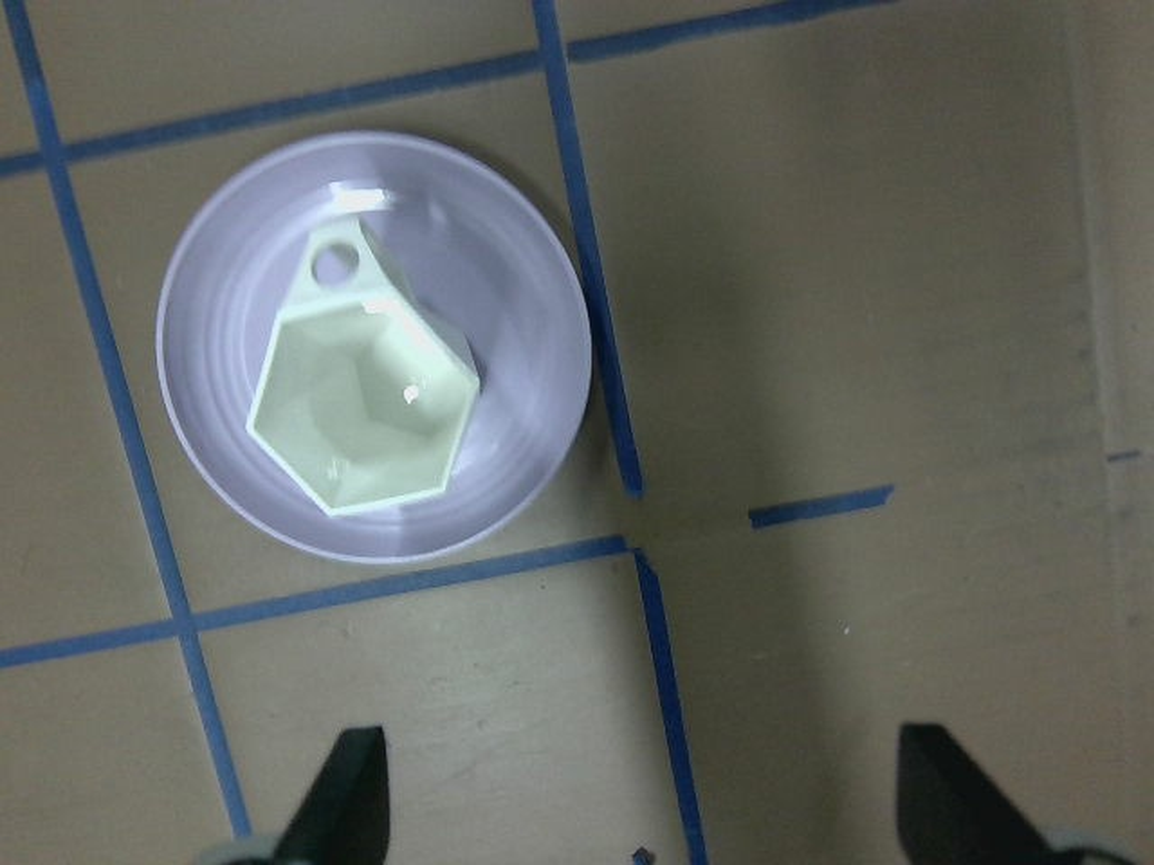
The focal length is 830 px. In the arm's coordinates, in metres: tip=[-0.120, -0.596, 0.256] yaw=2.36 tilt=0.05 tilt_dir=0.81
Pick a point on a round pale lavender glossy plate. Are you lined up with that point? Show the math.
Round pale lavender glossy plate: at (478, 253)
Where the gripper would land: (606, 467)
Error right in the picture: about -0.060 m
Error up in the picture: about 0.106 m
Picture right, in the arm's axes = (cos(yaw), sin(yaw)) = (cos(2.36), sin(2.36)) = (-0.710, 0.704)
Picture up, in the arm's axes = (-sin(yaw), cos(yaw)) = (-0.704, -0.710)
Move = error right * picture right + error up * picture up = -0.060 * (-0.710, 0.704) + 0.106 * (-0.704, -0.710) = (-0.032, -0.117) m
Target = tip + move = (-0.120, -0.596) + (-0.032, -0.117) = (-0.152, -0.713) m
Distance to move = sqrt((-0.032)^2 + (-0.117)^2) = 0.121 m
Lined up (within 0.02 m)? 0.121 >= 0.02, so no
